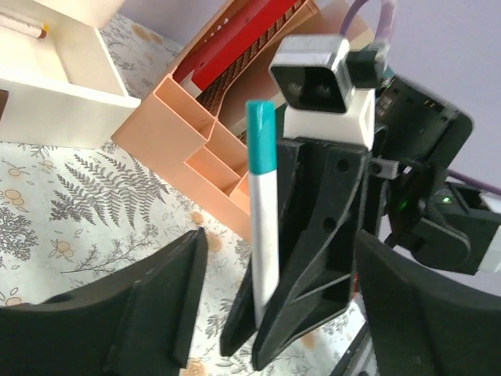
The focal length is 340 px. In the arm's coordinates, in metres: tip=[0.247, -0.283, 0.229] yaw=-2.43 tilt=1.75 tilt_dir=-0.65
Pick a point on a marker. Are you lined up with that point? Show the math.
Marker: at (264, 228)
Spot straight below the gripper: (262, 245)
Offset right in the image ≈ -0.003 m
Offset up in the image ≈ 0.005 m
Image right, in the arm's axes = (cos(yaw), sin(yaw)) = (cos(-2.43), sin(-2.43)) = (-0.757, -0.653)
Image up, in the arm's axes = (-sin(yaw), cos(yaw)) = (0.653, -0.757)
Move = offset right × image right + offset up × image up = -0.003 × (-0.757, -0.653) + 0.005 × (0.653, -0.757) = (0.006, -0.002) m
Target = tip + move = (0.247, -0.283) + (0.006, -0.002) = (0.253, -0.285) m
Distance to move = √(0.006² + (-0.002)²) = 0.006 m
Lined up (within 0.02 m)? 0.006 < 0.02, so yes
